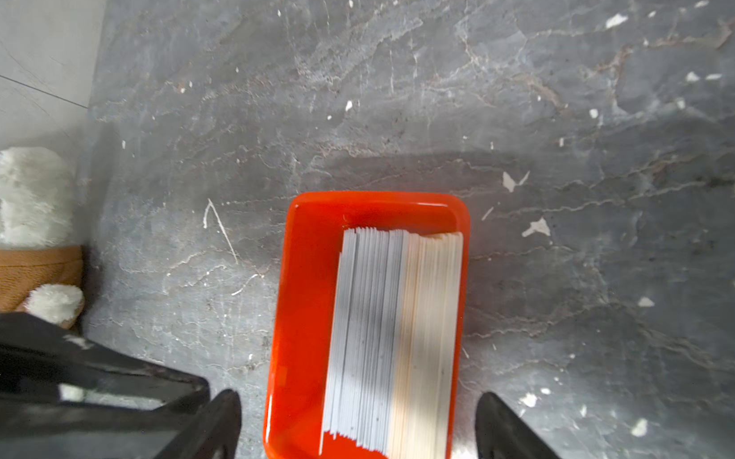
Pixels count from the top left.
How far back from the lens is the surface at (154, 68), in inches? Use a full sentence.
In this image, the depth of the surface at (154, 68) is roughly 13.6 inches.
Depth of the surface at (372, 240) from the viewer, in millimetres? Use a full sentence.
The surface at (372, 240) lies at roughly 131 millimetres from the camera.
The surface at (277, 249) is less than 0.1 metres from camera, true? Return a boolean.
False
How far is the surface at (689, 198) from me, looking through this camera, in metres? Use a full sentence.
The surface at (689, 198) has a depth from the camera of 0.119 metres.
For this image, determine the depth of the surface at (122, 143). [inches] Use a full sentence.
The camera is separated from the surface at (122, 143) by 14.5 inches.
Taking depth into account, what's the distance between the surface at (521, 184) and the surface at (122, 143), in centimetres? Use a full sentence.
The surface at (122, 143) lies at a distance from the surface at (521, 184) of about 44.8 centimetres.
